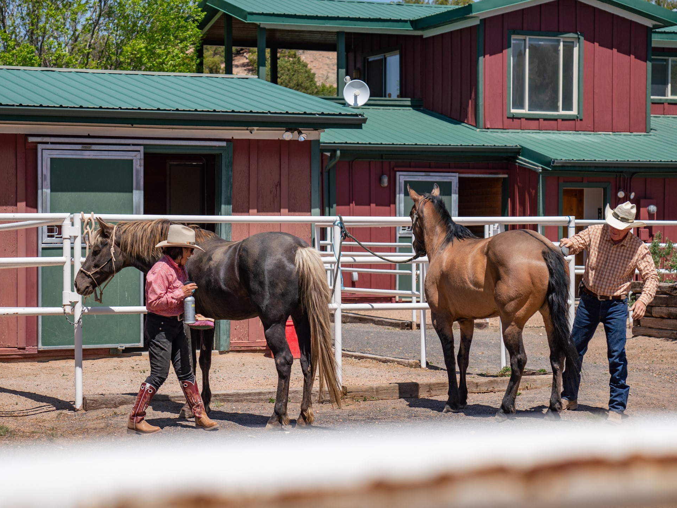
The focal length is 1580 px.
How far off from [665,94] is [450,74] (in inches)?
317

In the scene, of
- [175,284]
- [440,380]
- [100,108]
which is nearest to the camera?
[175,284]

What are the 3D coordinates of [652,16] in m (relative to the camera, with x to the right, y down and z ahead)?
(7.12, -5.38, 35.87)

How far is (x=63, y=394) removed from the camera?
14989mm

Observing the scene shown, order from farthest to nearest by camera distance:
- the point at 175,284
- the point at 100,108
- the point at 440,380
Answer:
the point at 100,108 → the point at 440,380 → the point at 175,284

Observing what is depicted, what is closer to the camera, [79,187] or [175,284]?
[175,284]

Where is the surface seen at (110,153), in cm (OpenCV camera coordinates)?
(-296, -130, 2046)

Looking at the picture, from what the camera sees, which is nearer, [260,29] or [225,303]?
[225,303]

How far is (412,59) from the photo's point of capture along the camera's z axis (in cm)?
3820

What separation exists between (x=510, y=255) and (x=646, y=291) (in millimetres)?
1097

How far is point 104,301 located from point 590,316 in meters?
8.79

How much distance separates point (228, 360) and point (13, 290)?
9.22 ft

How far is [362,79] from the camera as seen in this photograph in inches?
1601

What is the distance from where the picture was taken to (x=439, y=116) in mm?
36354

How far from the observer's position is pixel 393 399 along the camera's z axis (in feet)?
48.4

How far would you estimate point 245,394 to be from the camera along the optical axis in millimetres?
14387

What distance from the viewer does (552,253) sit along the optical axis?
12.4 metres

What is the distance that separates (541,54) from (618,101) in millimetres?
2424

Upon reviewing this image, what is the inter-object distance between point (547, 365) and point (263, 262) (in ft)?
22.7

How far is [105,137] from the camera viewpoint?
20.5 metres

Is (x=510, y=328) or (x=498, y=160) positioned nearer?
(x=510, y=328)

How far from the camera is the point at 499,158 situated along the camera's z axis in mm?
33077

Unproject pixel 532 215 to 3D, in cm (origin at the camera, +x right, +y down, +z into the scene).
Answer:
(400, -80, 3249)
